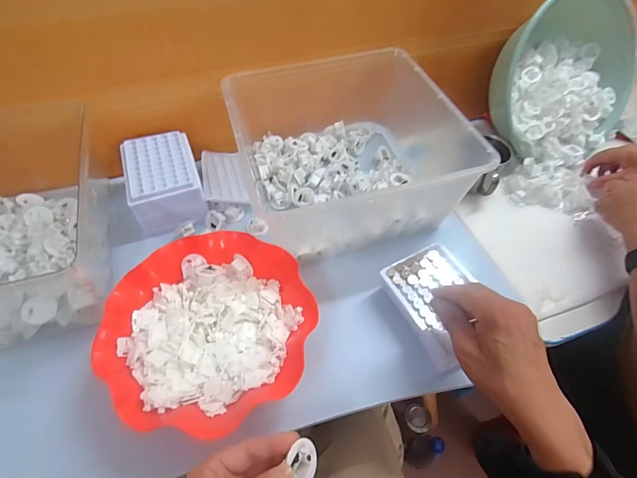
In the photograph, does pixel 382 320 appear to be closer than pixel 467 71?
Yes

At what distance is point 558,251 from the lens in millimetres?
593

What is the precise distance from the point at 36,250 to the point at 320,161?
1.342ft

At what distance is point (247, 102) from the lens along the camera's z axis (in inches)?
22.14

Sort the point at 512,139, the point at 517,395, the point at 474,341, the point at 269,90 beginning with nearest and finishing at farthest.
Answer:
the point at 517,395, the point at 474,341, the point at 269,90, the point at 512,139

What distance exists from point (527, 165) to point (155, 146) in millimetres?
631

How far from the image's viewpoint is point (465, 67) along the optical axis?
0.674m

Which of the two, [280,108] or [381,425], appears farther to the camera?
[280,108]

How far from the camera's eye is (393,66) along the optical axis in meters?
0.578

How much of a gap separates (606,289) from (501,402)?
391 mm

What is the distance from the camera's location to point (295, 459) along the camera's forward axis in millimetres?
269

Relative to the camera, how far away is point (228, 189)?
0.539 metres

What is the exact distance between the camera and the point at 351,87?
1.997 feet

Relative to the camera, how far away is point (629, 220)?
1.668 feet

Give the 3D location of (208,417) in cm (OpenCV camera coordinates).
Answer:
(-10.6, 17.2, 33.9)

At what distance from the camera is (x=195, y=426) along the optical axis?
33.2cm

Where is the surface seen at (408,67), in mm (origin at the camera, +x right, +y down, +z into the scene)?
(147, -280, 573)

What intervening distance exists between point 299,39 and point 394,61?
0.520 ft

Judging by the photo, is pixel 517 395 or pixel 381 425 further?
pixel 381 425

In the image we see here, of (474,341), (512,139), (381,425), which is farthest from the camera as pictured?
(512,139)

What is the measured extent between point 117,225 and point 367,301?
375 millimetres

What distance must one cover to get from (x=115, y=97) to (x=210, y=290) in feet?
1.099

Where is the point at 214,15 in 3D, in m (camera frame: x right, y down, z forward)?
(-0.153, -0.328, 0.516)
